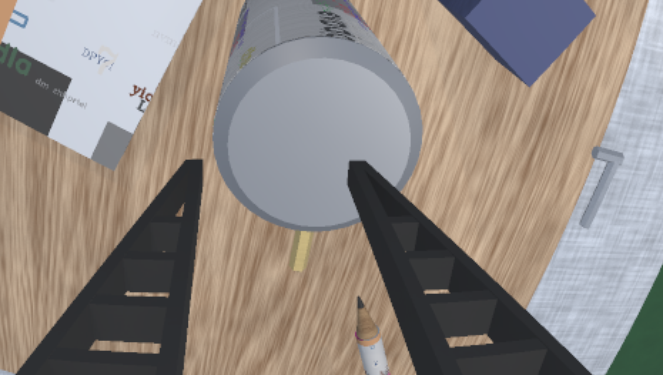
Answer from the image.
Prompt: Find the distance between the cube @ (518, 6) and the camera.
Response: 225 millimeters

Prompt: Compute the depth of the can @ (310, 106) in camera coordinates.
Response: 140 millimeters

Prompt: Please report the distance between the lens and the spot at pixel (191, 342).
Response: 344 millimeters

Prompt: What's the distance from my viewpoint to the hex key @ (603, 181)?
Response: 313 millimeters

